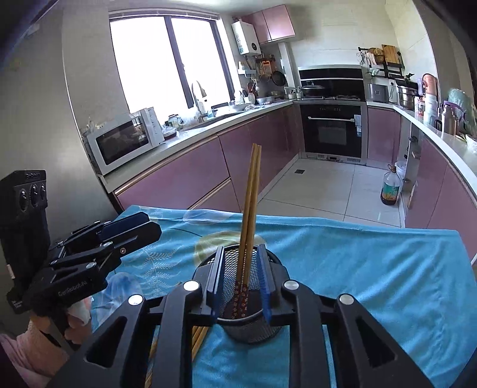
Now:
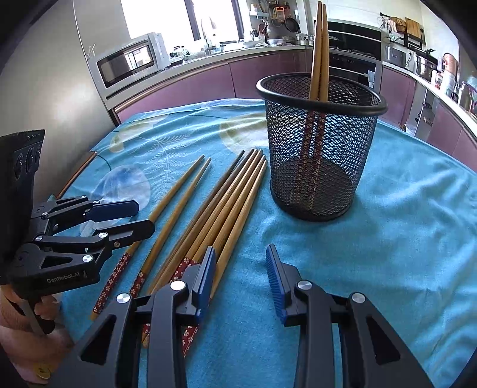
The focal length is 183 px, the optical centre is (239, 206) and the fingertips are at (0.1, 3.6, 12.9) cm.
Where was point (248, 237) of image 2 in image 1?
[204, 350]
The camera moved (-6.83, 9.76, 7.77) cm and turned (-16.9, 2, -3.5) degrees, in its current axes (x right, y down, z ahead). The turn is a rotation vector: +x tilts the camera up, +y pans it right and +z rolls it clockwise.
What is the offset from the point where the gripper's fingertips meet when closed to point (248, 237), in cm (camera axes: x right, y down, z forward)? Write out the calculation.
Match in image 1: (204, 350)
Lens distortion: too large to triangulate
Estimated depth ≈ 14.3 cm
Right of the camera = (x − centre x) × depth / focal length = (248 − 239) × 14.3 / 183 = 0.7 cm
Down from the camera = (y − centre y) × depth / focal length = (237 − 206) × 14.3 / 183 = 2.4 cm
From the fingertips = (right, down, depth) − fingertips = (0.7, 2.4, 14.3) − (0.1, 3.6, 12.9) = (0.6, -1.2, 1.4) cm
Between the fingers? no
